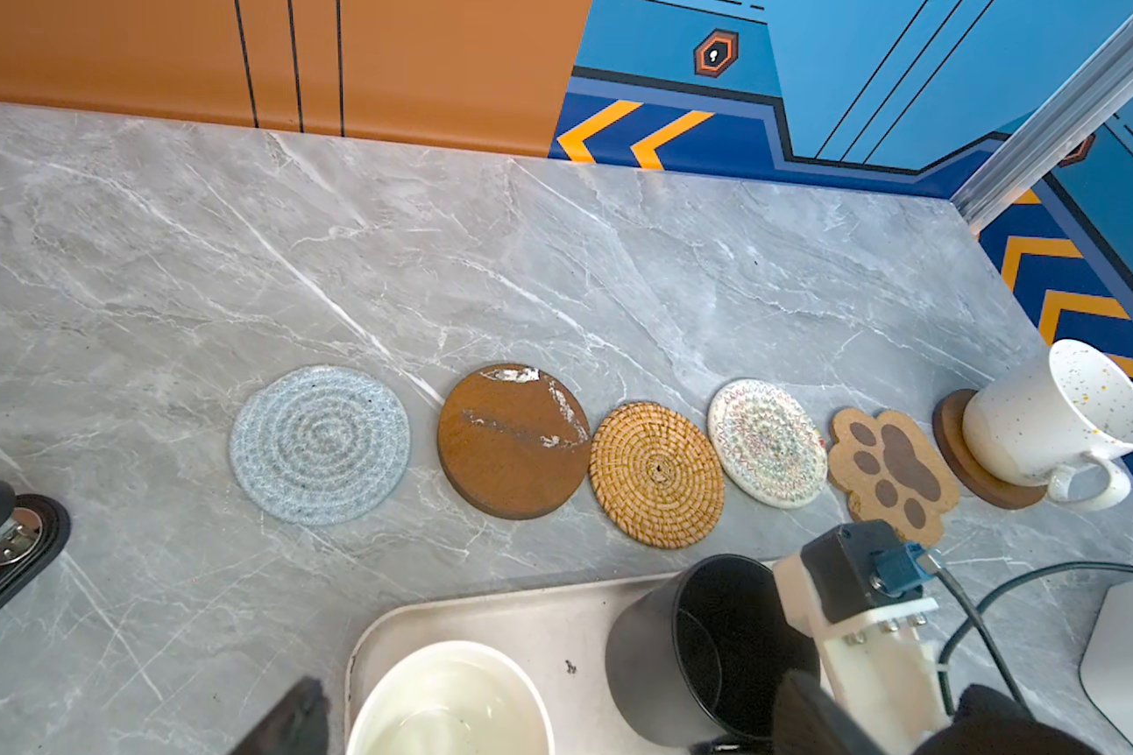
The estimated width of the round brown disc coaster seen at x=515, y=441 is 10.8cm.
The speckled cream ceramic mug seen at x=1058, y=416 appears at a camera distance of 44.9cm.
